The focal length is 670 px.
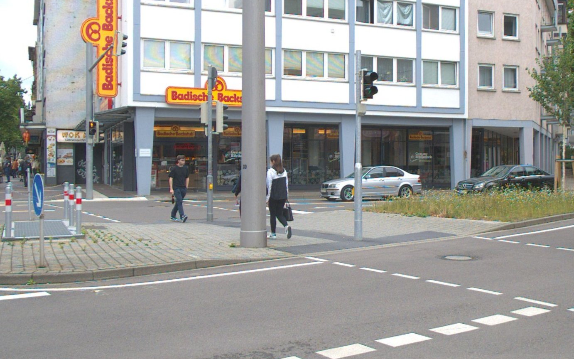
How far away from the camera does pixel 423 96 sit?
3480 centimetres

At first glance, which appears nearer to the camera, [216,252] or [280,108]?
[216,252]

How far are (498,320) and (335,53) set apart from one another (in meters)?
27.4

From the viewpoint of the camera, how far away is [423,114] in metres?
34.8

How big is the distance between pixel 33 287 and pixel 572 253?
8.62 metres

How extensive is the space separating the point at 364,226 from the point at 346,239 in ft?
8.34

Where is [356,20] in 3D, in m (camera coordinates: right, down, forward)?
(3.53, -7.64, 33.56)

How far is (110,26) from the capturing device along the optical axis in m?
31.5

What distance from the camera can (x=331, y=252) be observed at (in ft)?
39.1

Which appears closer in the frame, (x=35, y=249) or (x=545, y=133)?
(x=35, y=249)

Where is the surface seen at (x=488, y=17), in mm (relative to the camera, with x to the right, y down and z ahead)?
(12193, -9331, 39741)

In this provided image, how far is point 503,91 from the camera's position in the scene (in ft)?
121

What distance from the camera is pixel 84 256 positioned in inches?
427

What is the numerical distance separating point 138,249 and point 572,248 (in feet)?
25.5

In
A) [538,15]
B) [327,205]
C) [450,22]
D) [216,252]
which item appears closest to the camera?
[216,252]

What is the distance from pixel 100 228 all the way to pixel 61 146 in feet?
93.5

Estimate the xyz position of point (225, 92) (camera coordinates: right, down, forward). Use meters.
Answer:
(-2.81, -3.79, 30.93)

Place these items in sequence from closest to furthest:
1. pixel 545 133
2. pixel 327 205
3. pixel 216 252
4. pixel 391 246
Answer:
pixel 216 252 < pixel 391 246 < pixel 327 205 < pixel 545 133

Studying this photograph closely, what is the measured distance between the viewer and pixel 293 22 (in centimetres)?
3221

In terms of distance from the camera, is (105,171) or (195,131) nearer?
(195,131)

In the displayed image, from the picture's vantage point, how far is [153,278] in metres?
9.50

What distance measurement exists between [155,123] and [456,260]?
25.6 metres

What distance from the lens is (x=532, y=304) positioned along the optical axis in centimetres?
752
